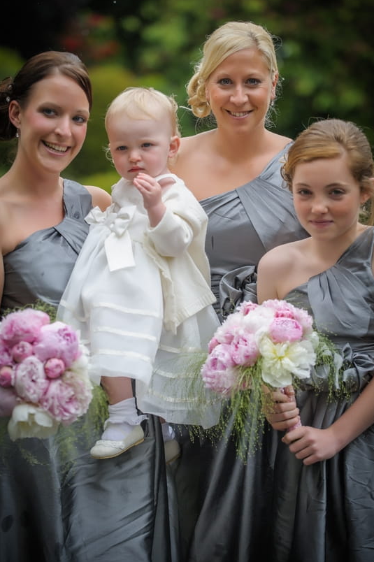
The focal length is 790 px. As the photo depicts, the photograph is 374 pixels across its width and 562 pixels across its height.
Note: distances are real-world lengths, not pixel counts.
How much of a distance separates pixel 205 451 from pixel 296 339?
69 centimetres

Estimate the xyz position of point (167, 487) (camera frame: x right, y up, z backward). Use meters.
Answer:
(-0.07, -0.74, -2.80)

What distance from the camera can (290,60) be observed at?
4320 millimetres

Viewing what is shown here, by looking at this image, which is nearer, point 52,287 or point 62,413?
point 62,413

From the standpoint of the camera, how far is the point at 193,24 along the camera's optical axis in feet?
14.1

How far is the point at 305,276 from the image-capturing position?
8.72ft

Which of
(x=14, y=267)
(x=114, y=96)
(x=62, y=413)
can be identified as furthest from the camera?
(x=114, y=96)

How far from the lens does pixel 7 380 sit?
2292 mm

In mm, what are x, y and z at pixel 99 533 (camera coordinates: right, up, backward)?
(-293, -849, -2637)

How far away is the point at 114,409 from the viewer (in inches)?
103

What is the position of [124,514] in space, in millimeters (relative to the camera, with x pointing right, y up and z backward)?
(-211, -789, -2659)

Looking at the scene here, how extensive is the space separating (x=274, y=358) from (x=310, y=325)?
0.55 feet

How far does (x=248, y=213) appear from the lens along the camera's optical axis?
301 centimetres

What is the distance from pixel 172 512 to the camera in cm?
282

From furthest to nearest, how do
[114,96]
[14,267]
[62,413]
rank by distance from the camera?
[114,96] > [14,267] > [62,413]

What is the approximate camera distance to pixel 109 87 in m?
4.16

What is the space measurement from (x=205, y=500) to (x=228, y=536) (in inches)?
5.8

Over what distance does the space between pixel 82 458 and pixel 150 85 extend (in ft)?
7.42

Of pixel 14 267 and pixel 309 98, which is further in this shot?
pixel 309 98

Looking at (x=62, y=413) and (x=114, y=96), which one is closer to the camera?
(x=62, y=413)

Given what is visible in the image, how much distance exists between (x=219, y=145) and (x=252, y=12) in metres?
1.31

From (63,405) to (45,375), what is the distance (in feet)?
0.33

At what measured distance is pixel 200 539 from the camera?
2756mm
